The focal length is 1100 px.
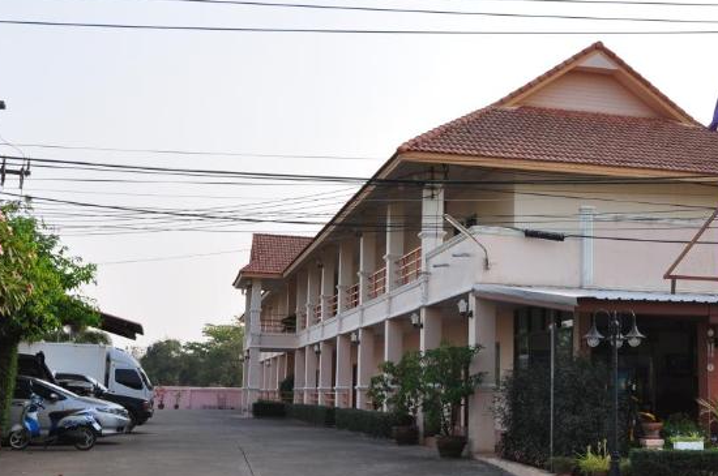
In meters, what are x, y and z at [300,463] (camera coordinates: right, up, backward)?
(-1.09, -4.27, -20.93)

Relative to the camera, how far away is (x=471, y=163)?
23.8m

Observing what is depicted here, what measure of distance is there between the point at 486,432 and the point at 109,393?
603 inches

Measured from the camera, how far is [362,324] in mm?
34438

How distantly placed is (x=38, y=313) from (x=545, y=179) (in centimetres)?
1122

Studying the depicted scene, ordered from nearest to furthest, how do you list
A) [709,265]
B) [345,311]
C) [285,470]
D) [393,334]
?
1. [285,470]
2. [709,265]
3. [393,334]
4. [345,311]

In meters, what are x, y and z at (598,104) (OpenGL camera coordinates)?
(6.28, 3.50, -28.54)

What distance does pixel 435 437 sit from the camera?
24044 mm

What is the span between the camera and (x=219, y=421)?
142ft

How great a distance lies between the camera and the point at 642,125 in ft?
92.1

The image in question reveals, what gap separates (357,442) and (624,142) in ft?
32.3

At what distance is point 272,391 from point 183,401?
14.3 metres

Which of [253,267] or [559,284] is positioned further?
[253,267]

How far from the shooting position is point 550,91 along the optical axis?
28169mm

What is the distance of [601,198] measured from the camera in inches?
981

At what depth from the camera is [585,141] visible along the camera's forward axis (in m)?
25.9

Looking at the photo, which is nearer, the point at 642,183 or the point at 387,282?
the point at 642,183

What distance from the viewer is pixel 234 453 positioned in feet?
77.3

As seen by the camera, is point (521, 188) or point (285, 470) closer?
point (285, 470)

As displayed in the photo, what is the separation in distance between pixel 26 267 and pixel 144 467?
4198 millimetres

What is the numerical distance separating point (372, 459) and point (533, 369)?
4.21 meters

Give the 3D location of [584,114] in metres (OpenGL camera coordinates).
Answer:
(5.83, 3.21, -28.21)

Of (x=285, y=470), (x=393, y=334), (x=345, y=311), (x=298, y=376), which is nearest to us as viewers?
(x=285, y=470)
